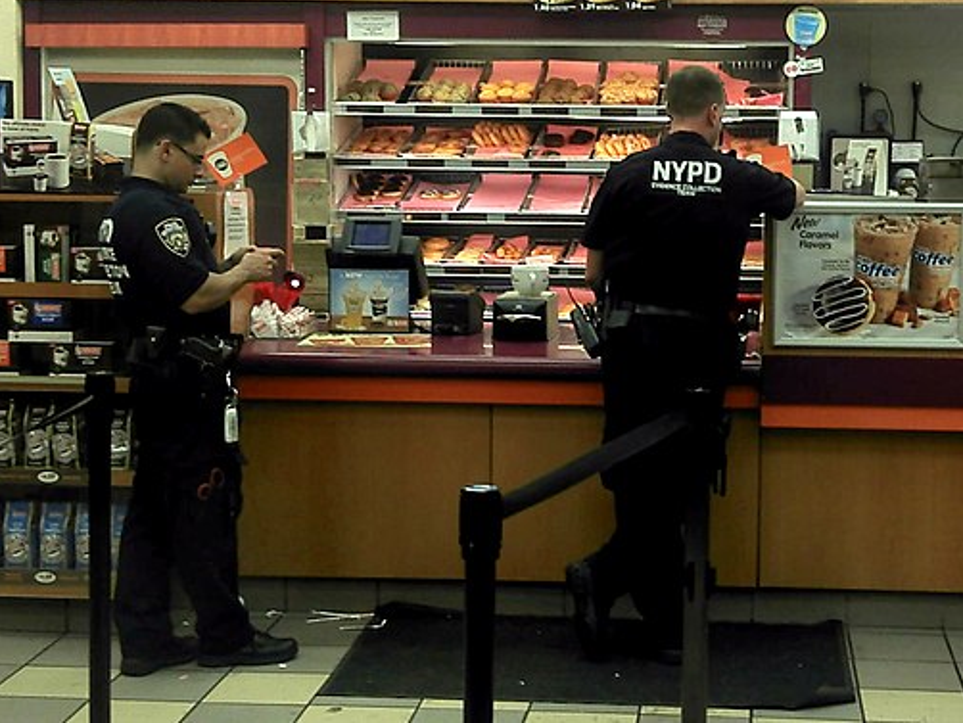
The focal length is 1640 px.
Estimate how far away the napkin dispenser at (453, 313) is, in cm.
596.1
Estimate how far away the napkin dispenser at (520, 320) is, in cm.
577.0
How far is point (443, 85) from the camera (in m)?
7.613
